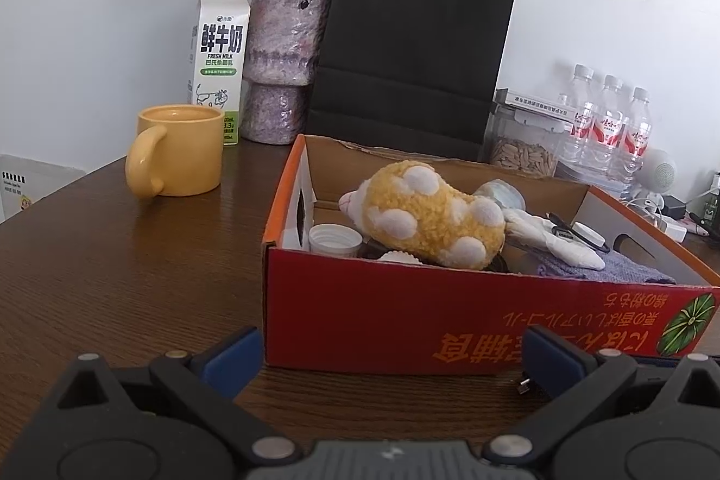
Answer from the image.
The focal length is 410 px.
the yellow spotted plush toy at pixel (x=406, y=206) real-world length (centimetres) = 10.1
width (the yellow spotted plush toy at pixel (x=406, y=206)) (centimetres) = 5.3
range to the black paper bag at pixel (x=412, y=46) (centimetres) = 52.4
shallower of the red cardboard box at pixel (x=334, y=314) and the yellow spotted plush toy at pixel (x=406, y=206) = red cardboard box
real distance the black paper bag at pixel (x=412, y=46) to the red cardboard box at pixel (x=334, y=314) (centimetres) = 45.4
